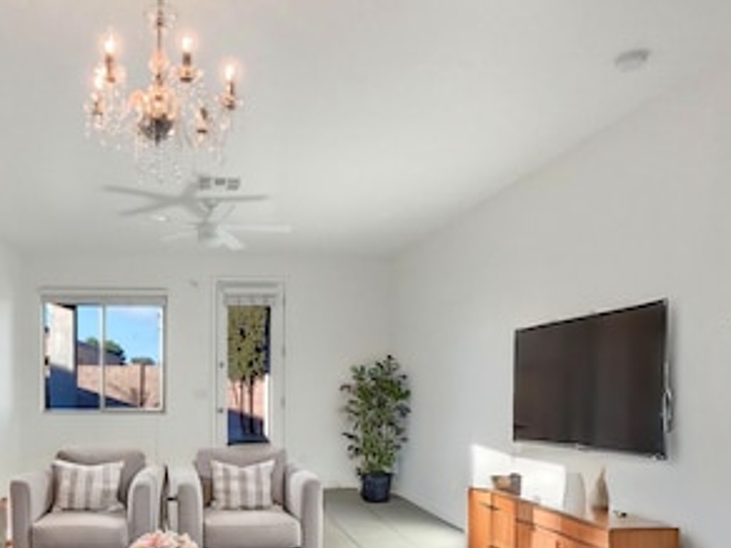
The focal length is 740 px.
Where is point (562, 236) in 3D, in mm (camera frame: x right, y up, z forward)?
(1246, 204, 5500)

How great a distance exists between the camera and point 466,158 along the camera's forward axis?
5631mm

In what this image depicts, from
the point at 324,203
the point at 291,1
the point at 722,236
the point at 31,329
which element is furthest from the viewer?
the point at 31,329

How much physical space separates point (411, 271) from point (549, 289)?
3229 mm

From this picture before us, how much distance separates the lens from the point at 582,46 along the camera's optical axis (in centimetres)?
396

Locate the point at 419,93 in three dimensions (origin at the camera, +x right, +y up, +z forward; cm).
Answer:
(24, 95, 441)

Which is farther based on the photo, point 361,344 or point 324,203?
point 361,344

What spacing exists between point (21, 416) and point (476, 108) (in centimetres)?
643

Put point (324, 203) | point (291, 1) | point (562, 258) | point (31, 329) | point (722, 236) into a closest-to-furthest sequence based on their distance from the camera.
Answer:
1. point (291, 1)
2. point (722, 236)
3. point (562, 258)
4. point (324, 203)
5. point (31, 329)

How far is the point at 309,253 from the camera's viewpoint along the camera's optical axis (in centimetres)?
907

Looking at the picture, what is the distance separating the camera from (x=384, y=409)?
866 cm

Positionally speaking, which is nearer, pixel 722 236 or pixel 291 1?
pixel 291 1

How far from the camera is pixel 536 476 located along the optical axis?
551cm

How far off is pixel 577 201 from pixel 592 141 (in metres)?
0.37

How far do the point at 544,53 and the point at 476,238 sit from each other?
3.04 meters

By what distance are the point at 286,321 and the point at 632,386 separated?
5214mm

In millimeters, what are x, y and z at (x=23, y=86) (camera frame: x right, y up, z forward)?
(-1823, 1005, 3837)

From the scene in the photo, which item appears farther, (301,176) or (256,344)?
(256,344)

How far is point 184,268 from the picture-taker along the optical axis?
8.82 meters

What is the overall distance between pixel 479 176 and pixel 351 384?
12.5ft

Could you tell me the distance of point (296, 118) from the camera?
15.3 ft

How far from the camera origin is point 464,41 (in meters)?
3.81

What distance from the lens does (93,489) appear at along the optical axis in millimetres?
4689
